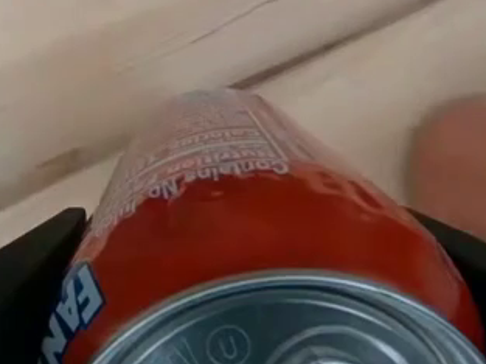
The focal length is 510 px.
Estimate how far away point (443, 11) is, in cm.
25.1
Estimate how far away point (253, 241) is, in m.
0.061
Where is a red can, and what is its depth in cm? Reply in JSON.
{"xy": [235, 201], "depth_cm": 6.6}
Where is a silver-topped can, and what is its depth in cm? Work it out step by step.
Position in the image: (280, 344)
Endpoints: (109, 343), (469, 343)
Span in pixels = 469 - 109 = 360 px
Real span ~ 4.3 cm
Distance = focal length * real span / span in pixels = 510 * 4.3 / 360 = 6.1 cm
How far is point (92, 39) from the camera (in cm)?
22.4
